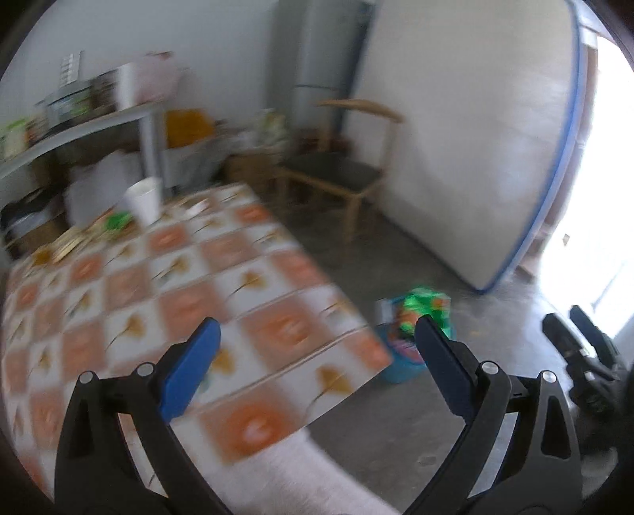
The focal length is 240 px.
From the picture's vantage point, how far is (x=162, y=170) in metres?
1.232

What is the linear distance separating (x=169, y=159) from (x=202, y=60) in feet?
3.229

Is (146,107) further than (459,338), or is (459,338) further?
(459,338)

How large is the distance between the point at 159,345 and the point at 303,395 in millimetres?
184

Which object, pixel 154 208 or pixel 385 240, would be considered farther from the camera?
pixel 385 240

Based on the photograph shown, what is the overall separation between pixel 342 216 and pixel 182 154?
3.855 ft

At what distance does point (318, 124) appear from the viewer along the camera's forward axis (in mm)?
1727

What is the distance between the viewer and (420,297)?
67.4cm

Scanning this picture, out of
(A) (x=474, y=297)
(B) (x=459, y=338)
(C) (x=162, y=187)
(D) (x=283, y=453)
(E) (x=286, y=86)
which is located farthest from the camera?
(E) (x=286, y=86)

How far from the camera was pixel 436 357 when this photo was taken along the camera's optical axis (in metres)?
0.084

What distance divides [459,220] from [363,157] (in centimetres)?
81.9

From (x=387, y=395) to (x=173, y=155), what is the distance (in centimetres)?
178.0

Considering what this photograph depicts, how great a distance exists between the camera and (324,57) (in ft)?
4.473

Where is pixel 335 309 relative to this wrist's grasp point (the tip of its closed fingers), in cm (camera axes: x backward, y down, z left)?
(-20.8, 4.7, -2.5)

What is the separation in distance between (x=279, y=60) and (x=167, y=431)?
2.201m

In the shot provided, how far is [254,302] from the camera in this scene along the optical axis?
12.53 inches

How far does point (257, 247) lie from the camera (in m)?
0.415

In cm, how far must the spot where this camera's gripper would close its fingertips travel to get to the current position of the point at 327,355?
16.3

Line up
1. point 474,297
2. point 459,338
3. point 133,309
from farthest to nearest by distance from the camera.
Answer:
point 474,297 > point 459,338 > point 133,309

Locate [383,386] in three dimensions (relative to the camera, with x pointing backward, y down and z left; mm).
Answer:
(-695, 441, -214)

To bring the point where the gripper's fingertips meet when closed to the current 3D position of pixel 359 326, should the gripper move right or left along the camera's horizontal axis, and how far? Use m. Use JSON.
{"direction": "right", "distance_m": 0.059}

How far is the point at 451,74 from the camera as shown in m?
0.896

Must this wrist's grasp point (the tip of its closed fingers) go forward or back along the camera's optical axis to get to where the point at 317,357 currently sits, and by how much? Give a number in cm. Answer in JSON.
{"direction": "forward", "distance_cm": 13.4}

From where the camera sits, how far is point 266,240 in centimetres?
43.7

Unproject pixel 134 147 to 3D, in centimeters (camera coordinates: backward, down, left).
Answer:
(-116.5, -69.5, 122.3)

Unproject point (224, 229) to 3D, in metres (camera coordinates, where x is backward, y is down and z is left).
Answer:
(-0.449, -0.044, 0.182)

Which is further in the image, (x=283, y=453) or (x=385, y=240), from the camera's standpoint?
(x=385, y=240)
